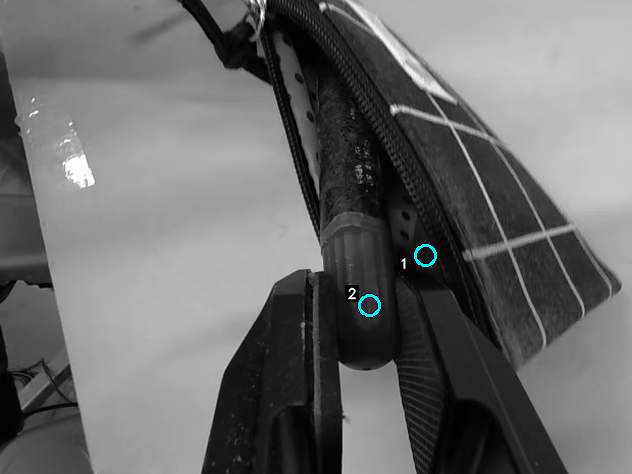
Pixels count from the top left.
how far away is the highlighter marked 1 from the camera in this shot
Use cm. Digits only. 10
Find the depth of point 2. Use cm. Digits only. 8
